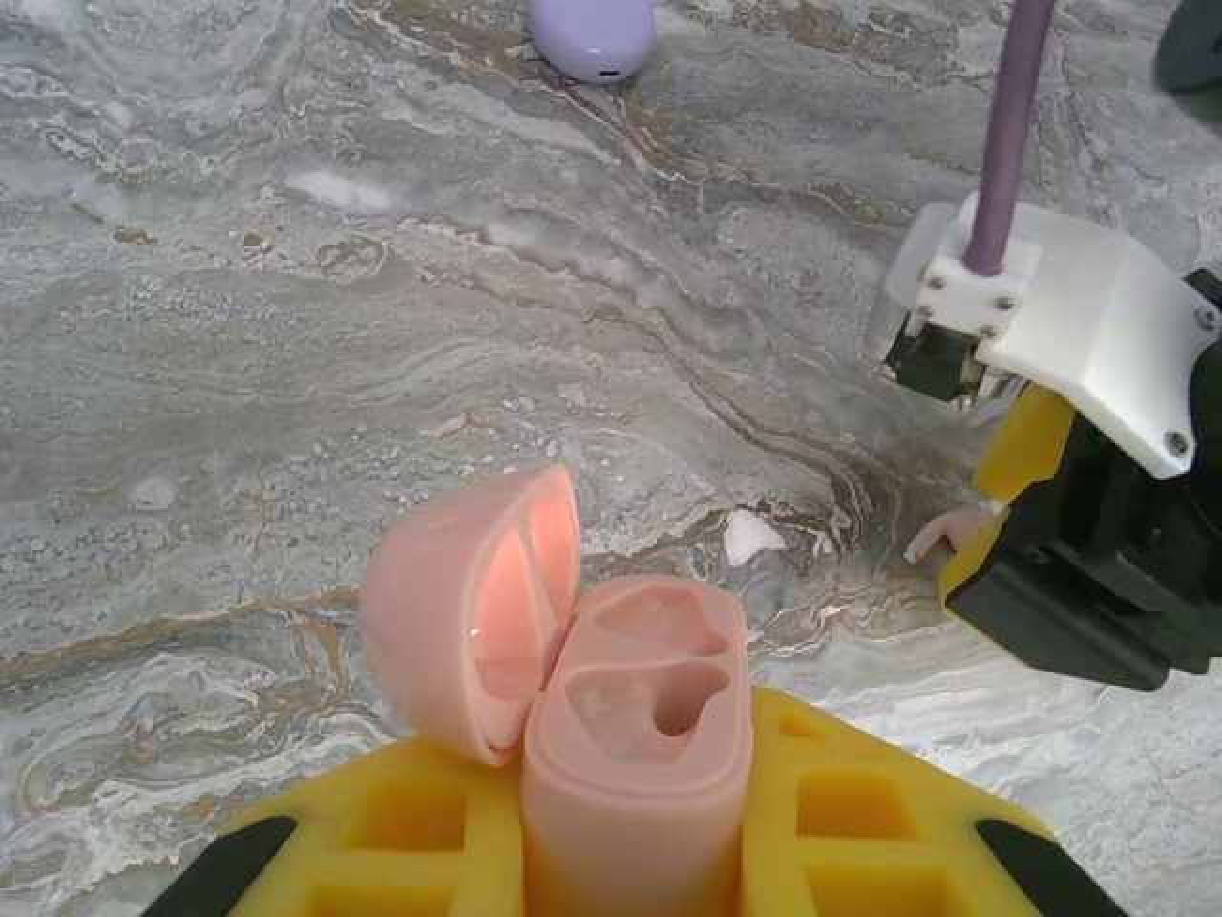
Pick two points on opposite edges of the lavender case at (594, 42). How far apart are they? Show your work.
Physical span ≈ 4.6 cm
Edge pixels: (533, 42), (653, 42)
Span in pixels = 653 − 533 = 120 px
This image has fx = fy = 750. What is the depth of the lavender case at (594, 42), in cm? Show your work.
Distance = focal length × physical span / span in pixels = 750 × 4.6 / 120 = 28.7 cm
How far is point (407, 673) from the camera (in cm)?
6.3
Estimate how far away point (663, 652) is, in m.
0.080
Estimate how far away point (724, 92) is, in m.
0.310
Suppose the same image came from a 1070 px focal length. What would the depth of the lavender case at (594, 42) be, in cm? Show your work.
Distance = focal length × physical span / span in pixels = 1070 × 4.6 / 120 = 41.0 cm
